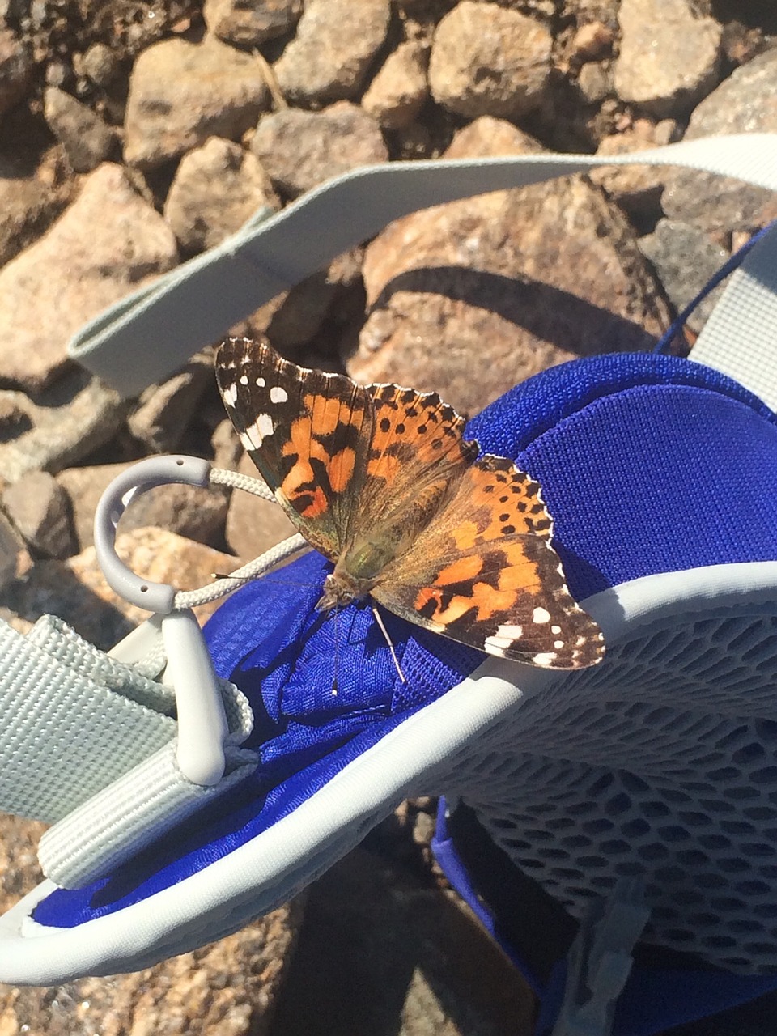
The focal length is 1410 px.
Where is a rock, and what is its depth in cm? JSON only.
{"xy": [503, 285], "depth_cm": 24.4}
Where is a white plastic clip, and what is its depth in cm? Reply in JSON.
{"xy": [175, 624], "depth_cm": 13.8}
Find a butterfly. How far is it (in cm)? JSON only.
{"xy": [408, 509], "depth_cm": 17.3}
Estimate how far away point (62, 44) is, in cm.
26.7
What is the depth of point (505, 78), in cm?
25.7
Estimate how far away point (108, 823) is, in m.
0.14
